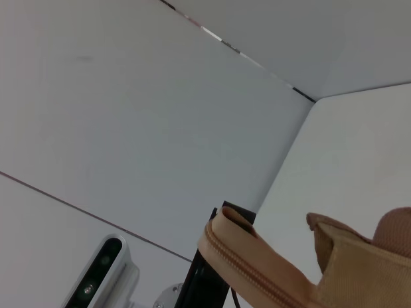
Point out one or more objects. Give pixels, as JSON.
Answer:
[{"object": "zipper", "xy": [257, 273]}]

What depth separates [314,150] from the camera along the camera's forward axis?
721 mm

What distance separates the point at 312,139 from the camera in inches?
29.50

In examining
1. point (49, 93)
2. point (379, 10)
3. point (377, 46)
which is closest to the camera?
point (379, 10)

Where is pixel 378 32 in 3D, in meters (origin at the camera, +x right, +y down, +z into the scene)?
(0.221, -0.156, 0.519)

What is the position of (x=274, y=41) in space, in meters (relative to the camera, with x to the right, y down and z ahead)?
(0.115, -0.189, 0.677)

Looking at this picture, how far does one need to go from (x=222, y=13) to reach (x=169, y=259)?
1.489 feet

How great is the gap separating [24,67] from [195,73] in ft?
0.96

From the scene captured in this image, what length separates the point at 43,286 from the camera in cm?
69.8

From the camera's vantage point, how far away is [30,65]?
2.227 feet

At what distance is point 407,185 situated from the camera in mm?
486

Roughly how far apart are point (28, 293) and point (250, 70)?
1.855ft

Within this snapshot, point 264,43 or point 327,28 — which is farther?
point 264,43

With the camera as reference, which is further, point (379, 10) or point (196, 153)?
point (196, 153)

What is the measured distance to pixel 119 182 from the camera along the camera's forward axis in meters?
0.73

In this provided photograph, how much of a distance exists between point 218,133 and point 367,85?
0.28m

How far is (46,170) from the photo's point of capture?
0.69 metres

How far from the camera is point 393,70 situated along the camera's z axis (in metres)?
0.58
